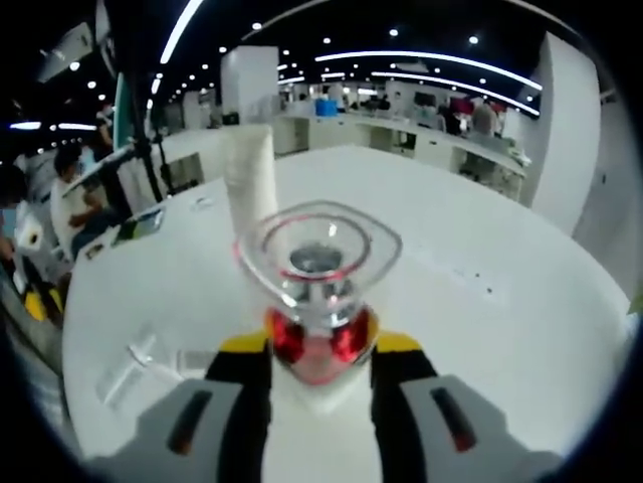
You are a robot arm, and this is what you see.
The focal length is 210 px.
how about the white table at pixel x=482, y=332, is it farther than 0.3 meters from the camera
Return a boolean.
False
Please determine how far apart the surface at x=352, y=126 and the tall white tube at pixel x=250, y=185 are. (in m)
Around 2.533 meters.
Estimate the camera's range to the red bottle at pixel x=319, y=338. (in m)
0.071 meters or so.
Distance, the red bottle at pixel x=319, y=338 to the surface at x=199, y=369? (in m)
Around 0.139 meters.
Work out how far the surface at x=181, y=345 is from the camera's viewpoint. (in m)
It's 0.170 meters away.
